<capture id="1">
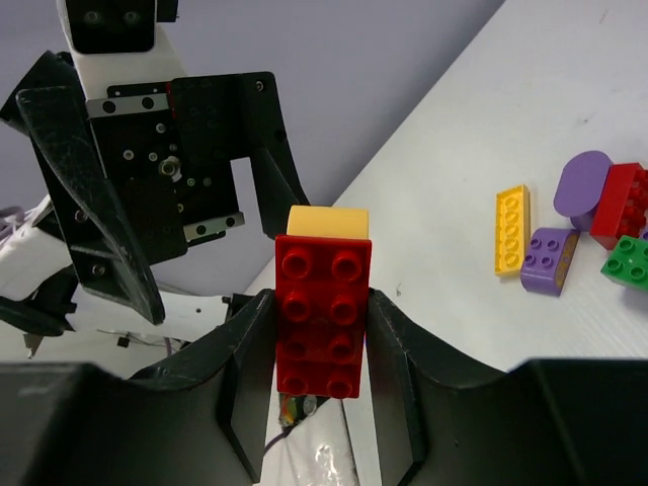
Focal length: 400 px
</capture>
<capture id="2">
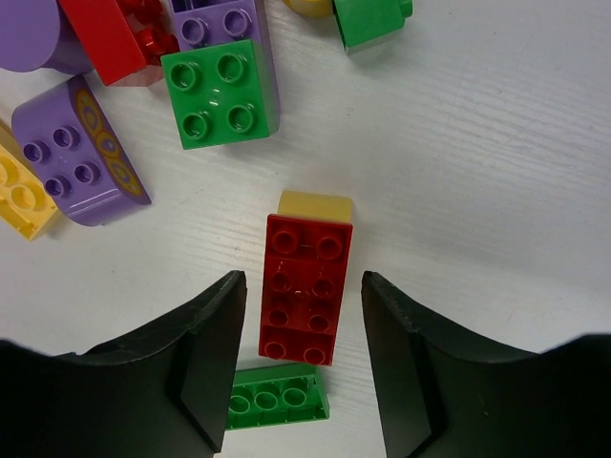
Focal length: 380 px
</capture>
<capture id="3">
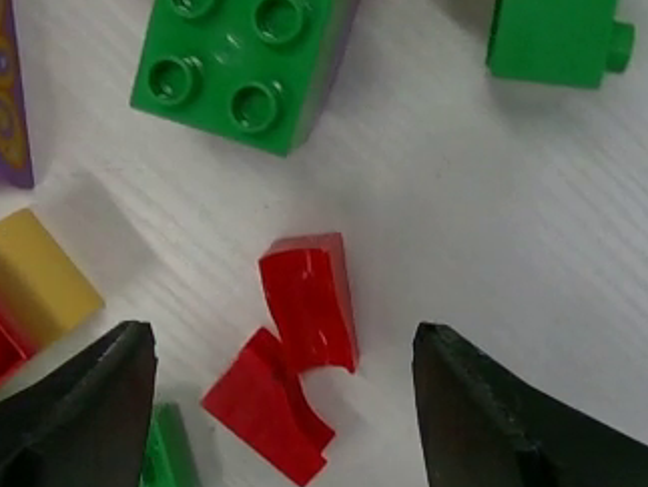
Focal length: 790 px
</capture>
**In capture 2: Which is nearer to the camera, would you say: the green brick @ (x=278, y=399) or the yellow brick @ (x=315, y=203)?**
the yellow brick

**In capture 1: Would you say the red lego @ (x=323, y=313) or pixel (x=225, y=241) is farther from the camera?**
pixel (x=225, y=241)

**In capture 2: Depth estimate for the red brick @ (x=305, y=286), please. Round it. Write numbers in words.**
six inches

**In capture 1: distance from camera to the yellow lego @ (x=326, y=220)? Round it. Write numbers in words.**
six inches

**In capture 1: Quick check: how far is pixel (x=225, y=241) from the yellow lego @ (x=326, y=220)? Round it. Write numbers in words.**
twenty-eight inches

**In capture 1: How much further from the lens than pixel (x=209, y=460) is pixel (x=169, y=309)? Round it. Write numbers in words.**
eighteen inches

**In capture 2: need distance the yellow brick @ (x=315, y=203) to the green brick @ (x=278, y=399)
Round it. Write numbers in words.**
four inches

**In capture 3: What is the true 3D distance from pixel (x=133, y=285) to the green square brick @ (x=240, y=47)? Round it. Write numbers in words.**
three inches

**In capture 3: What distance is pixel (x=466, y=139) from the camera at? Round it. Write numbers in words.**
seven inches

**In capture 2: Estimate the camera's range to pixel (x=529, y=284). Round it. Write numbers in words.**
seven inches

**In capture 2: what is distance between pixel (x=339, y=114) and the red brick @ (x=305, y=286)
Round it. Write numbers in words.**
three inches

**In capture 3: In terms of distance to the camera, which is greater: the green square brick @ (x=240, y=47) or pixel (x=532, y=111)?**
pixel (x=532, y=111)

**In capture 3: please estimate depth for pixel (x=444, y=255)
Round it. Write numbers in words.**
seven inches

